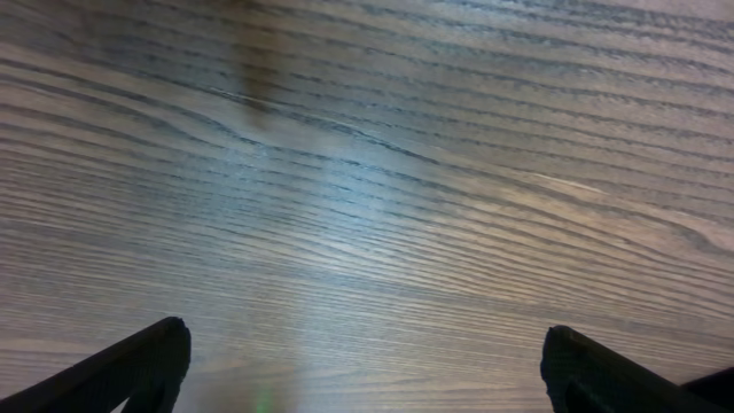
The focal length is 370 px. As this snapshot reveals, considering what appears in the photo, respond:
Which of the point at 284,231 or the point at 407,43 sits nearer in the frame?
the point at 407,43

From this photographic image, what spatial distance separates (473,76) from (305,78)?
0.158 feet

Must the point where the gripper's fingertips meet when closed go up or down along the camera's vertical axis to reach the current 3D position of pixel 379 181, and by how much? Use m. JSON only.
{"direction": "up", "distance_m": 0.043}

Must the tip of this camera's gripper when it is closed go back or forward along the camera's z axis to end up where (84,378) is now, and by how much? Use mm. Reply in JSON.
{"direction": "back", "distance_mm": 33}

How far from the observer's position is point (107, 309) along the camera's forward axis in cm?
17.5

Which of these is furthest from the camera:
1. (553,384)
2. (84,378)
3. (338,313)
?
(338,313)

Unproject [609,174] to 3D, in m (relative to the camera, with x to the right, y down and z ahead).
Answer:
(0.088, -0.012, 0.134)

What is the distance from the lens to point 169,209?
0.445ft

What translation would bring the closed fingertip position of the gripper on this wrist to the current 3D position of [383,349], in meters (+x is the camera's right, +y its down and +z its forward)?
(0.010, 0.048, 0.118)

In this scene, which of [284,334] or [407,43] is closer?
[407,43]

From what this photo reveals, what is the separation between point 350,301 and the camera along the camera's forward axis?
18.0 cm

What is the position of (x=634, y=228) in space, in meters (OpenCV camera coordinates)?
(0.112, 0.009, 0.155)

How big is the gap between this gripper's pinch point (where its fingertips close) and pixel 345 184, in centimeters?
5.6

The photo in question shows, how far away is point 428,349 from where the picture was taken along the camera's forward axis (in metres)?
0.216

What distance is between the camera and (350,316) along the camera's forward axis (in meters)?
0.188

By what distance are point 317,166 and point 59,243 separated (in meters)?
0.109

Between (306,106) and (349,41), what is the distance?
2.3 centimetres

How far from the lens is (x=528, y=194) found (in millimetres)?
139

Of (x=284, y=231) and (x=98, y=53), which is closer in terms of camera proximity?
(x=98, y=53)

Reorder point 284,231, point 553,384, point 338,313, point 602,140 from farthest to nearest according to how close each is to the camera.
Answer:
point 338,313 → point 284,231 → point 602,140 → point 553,384

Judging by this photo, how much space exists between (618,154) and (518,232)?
0.045 meters

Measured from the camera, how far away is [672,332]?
0.218 metres

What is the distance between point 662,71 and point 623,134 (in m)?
0.021

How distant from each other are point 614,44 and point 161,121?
0.133 metres

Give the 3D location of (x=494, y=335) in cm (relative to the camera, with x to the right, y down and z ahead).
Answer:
(7.1, 7.2, 20.9)

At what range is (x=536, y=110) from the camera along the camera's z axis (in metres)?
0.116

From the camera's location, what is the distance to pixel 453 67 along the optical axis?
105 mm
